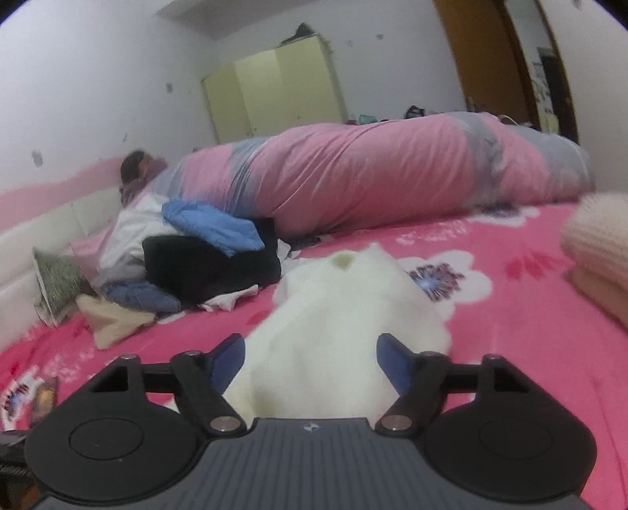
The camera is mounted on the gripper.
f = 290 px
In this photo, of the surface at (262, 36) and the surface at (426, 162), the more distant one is the surface at (262, 36).
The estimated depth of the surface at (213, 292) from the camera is 0.602 meters.
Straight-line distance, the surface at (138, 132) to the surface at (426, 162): 1.642 meters.
